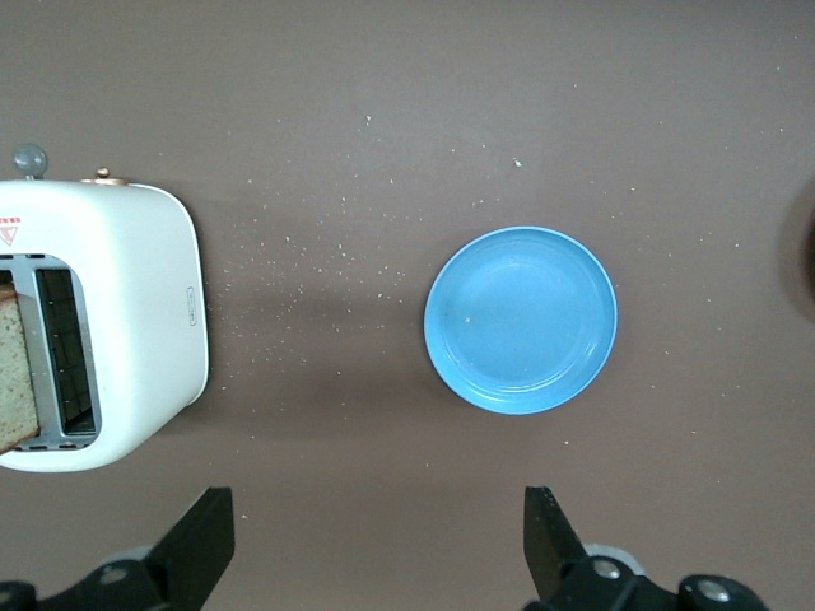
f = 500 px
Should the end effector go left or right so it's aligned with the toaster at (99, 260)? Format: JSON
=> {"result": "left"}
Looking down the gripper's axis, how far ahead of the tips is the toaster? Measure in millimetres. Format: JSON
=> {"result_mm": 190}
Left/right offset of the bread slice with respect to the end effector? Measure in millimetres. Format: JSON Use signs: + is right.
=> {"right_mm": -273}
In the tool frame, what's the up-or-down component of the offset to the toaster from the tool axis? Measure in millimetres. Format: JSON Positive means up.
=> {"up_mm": 81}
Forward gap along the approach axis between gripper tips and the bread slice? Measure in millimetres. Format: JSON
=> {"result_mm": 186}
